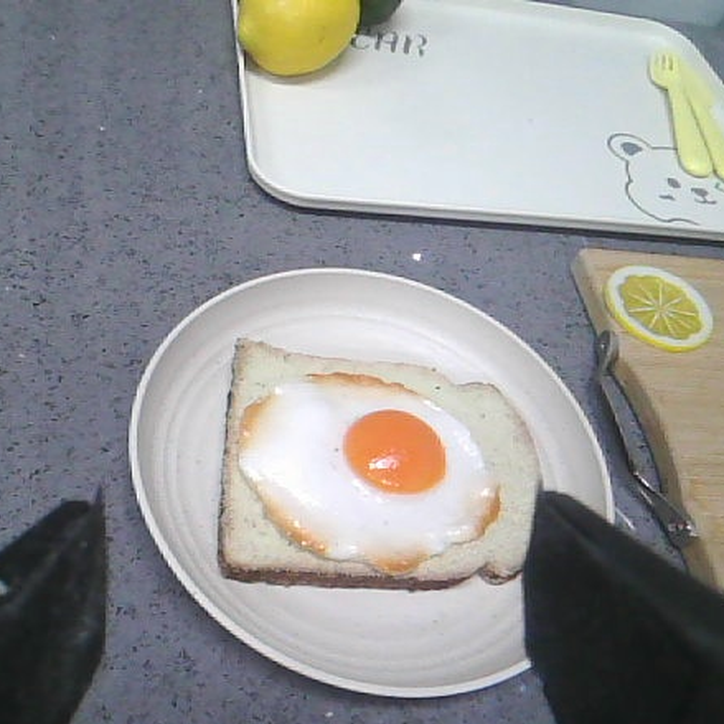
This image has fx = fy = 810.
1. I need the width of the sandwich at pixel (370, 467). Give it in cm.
13.1 cm
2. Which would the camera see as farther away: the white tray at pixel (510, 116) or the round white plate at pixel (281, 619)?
The white tray
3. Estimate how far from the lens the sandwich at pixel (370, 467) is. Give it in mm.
316 mm
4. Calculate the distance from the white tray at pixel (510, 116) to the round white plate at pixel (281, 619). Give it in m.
0.392 m
